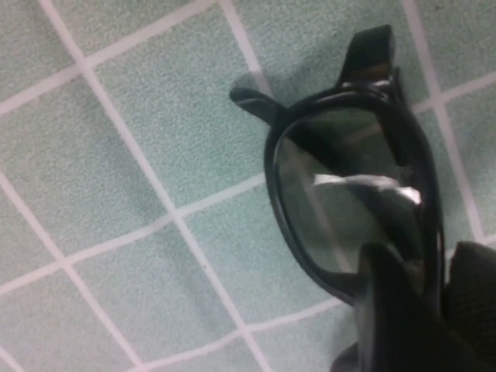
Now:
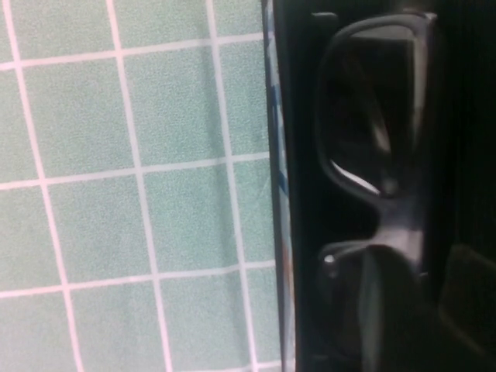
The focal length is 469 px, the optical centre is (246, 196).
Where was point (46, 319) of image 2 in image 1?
out of view
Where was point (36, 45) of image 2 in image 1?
out of view
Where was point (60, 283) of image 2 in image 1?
out of view
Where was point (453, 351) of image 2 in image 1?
on the gripper
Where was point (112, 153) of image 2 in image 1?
out of view
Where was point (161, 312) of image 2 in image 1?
out of view
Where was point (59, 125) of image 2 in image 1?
out of view
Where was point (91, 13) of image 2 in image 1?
out of view
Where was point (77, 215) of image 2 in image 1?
out of view
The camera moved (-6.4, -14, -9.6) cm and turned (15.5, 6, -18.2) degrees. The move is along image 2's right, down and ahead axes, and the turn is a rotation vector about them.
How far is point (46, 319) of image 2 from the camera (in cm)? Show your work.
Match in image 1: out of view, so can't triangulate
Estimated depth ≈ 21.0 cm
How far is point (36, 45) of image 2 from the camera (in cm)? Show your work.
Match in image 1: out of view, so can't triangulate
Estimated depth ≈ 19.4 cm
